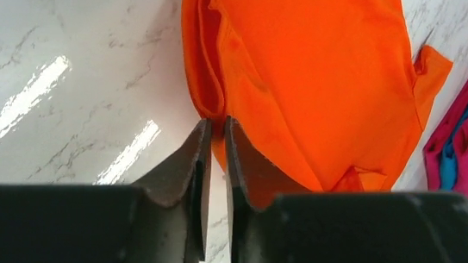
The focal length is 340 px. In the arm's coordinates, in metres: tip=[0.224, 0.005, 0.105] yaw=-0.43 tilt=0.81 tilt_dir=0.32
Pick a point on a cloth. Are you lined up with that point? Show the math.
Cloth: pixel (296, 46)
Spot straight below the gripper: (126, 70)
Gap right in the image ≈ 0.164 m
Gap up in the image ≈ -0.010 m, ignoring height (the point only appears above the landing spot because of the viewpoint)
Image right, in the arm's axes = (cos(yaw), sin(yaw)) = (cos(-0.43), sin(-0.43)) = (0.909, -0.417)
Image up, in the arm's axes = (-sin(yaw), cos(yaw)) = (0.417, 0.909)
Move = gap right × image right + gap up × image up = 0.164 × (0.909, -0.417) + (-0.010) × (0.417, 0.909) = (0.145, -0.077) m
New position = tip + move = (0.224, 0.005) + (0.145, -0.077) = (0.369, -0.072) m
Distance to move = √(0.145² + (-0.077)²) = 0.164 m
Lined up (within 0.02 m)? 0.164 ≥ 0.02, so no
